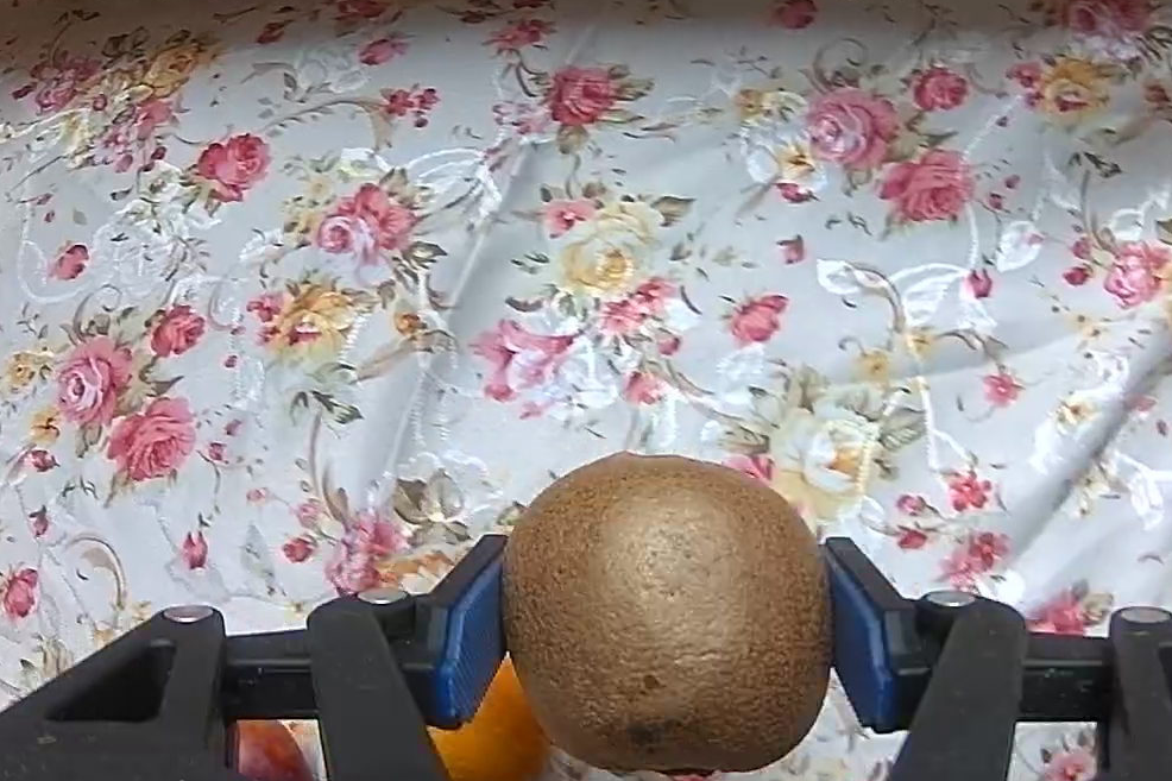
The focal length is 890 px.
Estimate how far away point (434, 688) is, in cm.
9.9
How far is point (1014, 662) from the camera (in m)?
0.085
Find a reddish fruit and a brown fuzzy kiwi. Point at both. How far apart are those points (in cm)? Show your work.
Reddish fruit: at (271, 763), depth ≈ 17.8 cm
Brown fuzzy kiwi: at (665, 585), depth ≈ 11.9 cm
Gap in the image plane ≈ 11.5 cm
Depth gap = 17.8 − 11.9 = 5.9 cm
Distance = √(gap in the image plane² + depth gap²) = √(11.5² + 5.9²) = 12.9 cm
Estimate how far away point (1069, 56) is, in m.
0.253
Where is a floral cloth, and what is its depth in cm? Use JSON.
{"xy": [618, 191], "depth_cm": 25.2}
